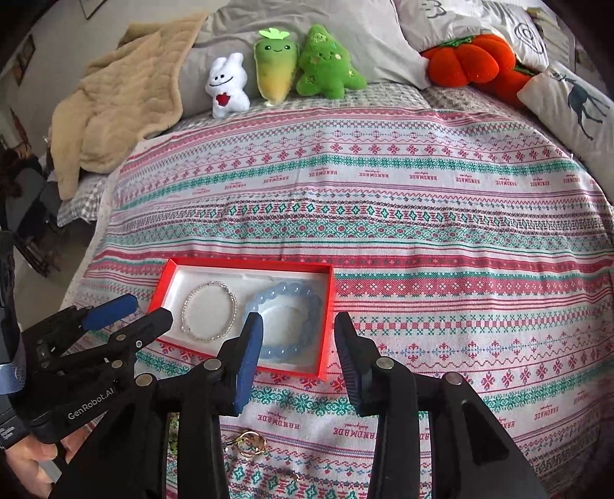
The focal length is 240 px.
1. What's the depth to the point at (232,134)? (Unit: centimeters)
approx. 39.8 cm
2. Would the point at (188,143) be farther from the viewpoint than the point at (340,450)?
yes
3. Looking at this photo, what's the depth of the point at (280,454)? (Unit: centimeters)
approx. 15.8 cm
4. Estimate depth: the point at (415,222). (Unit: centimeters)
approx. 25.8 cm
